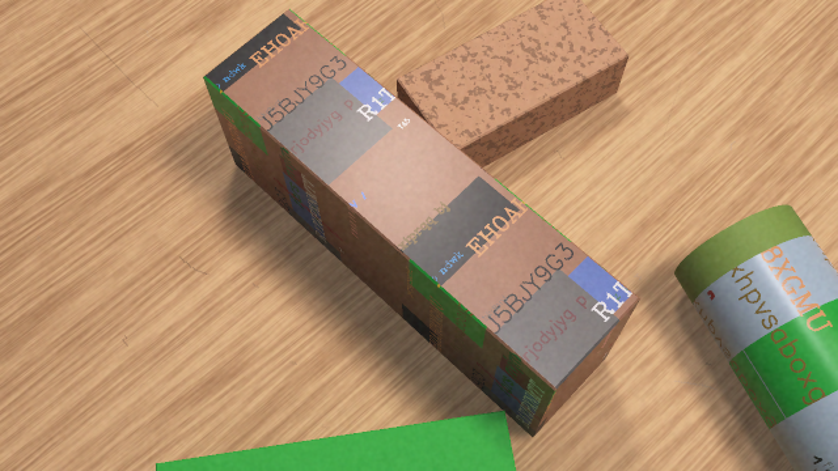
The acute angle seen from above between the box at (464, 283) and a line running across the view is 44 deg.
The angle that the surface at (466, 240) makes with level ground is 0 deg.
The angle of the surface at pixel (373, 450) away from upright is 90 deg.
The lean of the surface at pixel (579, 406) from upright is 90 deg.
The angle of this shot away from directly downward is 25 deg.
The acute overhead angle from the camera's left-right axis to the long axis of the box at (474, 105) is 32 deg.
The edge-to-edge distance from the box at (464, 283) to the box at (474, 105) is 0.6 inches.
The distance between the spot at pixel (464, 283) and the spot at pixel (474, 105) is 4.3 inches.
